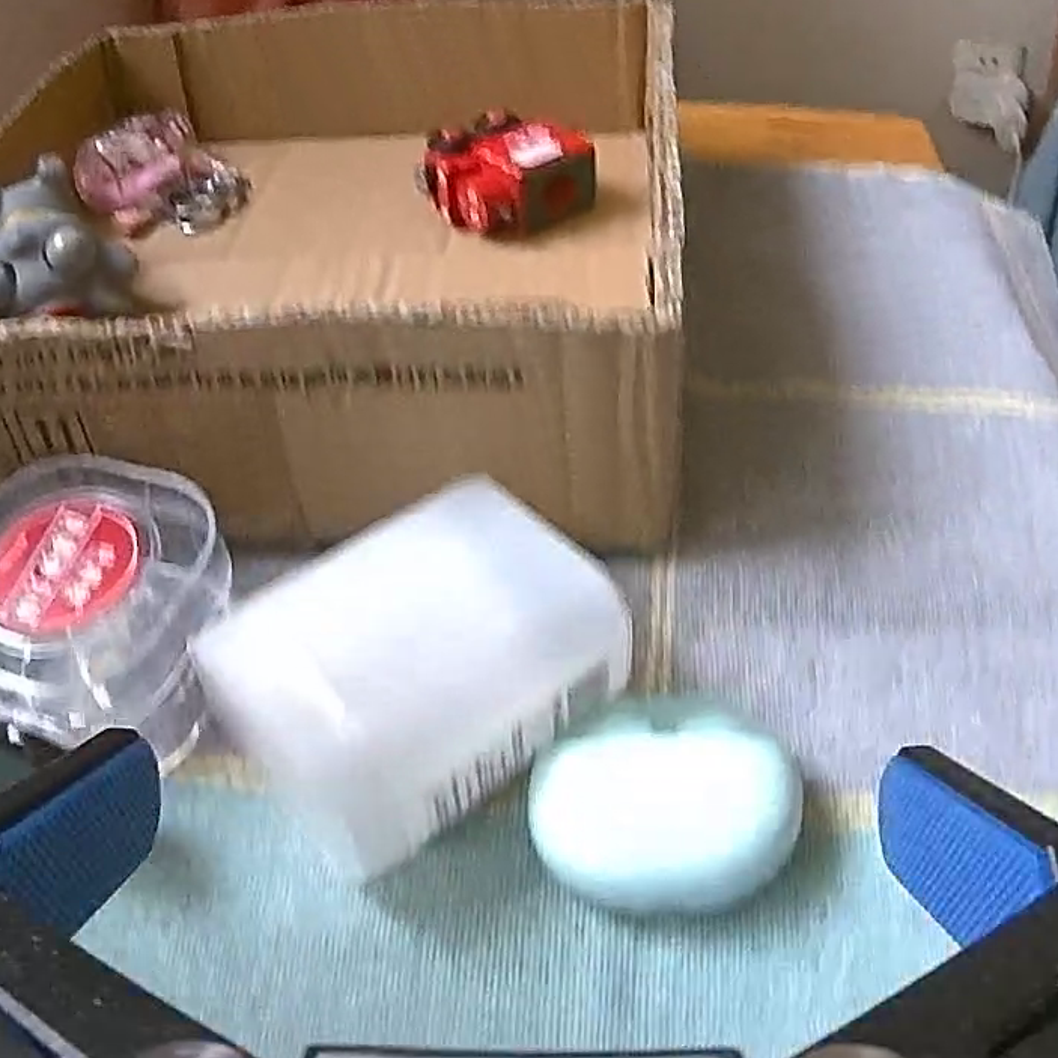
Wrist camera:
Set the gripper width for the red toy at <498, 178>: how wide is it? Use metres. 0.065 m
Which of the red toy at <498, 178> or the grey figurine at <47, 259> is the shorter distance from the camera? the grey figurine
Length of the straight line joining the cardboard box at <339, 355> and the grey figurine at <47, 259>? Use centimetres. 14.2 cm
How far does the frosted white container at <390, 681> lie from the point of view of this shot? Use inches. 9.1 in
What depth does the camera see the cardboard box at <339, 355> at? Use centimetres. 26.3 cm
